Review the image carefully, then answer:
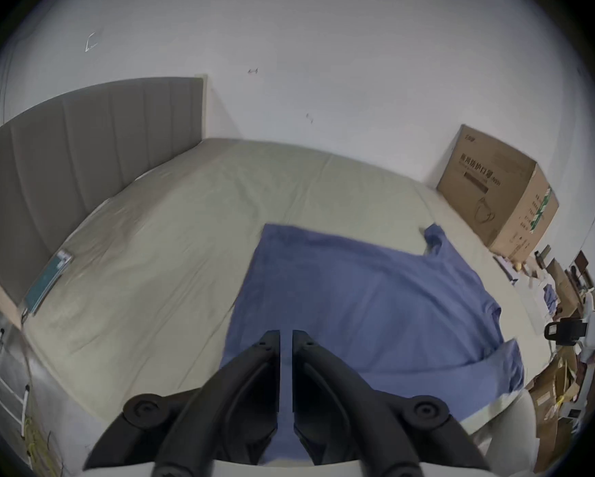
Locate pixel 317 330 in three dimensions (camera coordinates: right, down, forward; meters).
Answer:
(0.028, 0.123, 0.241)

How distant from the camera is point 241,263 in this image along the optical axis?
1.017 feet

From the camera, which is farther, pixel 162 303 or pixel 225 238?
pixel 225 238

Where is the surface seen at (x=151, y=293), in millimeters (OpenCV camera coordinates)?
(-216, 80, 226)

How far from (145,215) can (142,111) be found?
407 mm

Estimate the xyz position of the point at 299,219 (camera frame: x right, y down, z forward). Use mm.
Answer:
(5, -43, 438)

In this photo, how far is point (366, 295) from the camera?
30.1 cm

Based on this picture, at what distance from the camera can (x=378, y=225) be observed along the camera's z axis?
1.620 feet

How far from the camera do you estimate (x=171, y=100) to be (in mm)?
536

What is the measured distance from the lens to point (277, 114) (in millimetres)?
891

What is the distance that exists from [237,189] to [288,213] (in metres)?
0.163

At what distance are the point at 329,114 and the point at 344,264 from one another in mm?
883

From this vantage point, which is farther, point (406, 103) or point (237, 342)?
point (406, 103)

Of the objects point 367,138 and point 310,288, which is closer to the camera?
point 310,288

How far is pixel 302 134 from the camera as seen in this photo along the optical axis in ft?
3.156

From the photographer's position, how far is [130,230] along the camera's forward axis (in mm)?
309

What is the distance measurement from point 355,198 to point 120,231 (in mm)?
638

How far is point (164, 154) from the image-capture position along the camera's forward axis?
61.2 centimetres

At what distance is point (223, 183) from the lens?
0.513 metres

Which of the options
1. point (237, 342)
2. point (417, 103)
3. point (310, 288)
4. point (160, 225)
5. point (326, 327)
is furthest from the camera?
point (417, 103)

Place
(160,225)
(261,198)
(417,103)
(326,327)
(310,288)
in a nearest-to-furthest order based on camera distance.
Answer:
1. (326,327)
2. (310,288)
3. (160,225)
4. (261,198)
5. (417,103)

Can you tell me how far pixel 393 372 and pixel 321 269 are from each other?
203mm

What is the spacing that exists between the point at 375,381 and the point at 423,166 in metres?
1.245
